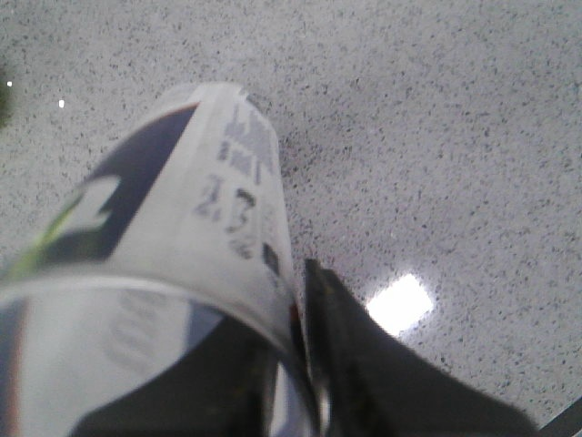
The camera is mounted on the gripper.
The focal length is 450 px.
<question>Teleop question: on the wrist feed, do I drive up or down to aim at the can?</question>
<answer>up</answer>
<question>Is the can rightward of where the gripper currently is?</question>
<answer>nope</answer>
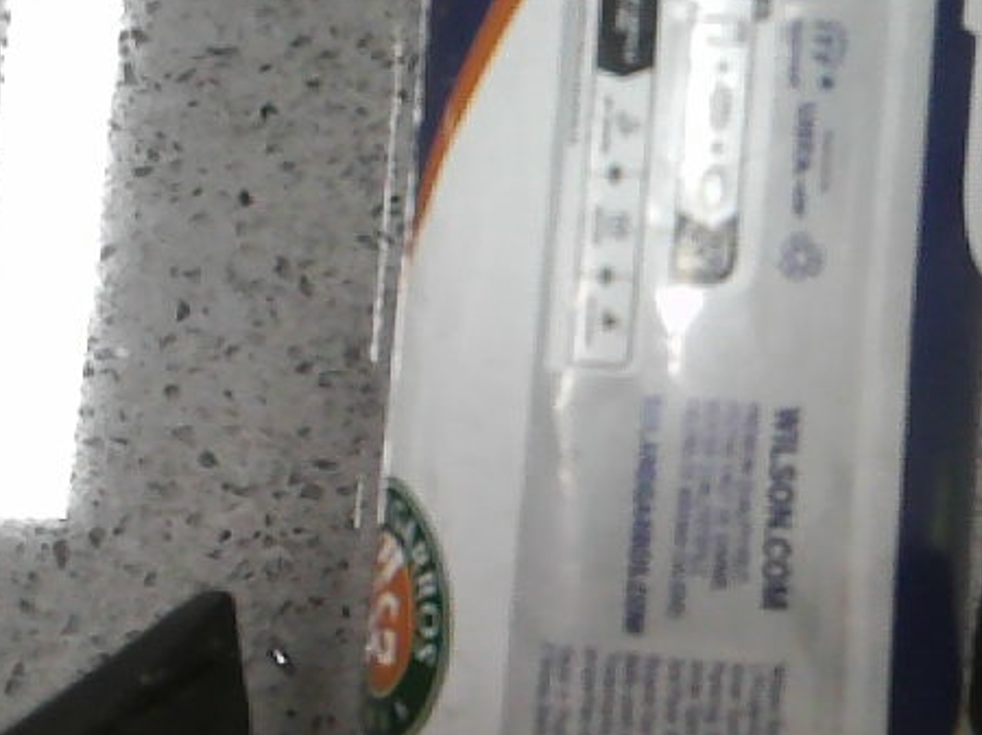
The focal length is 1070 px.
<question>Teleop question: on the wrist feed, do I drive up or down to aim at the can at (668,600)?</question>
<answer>up</answer>
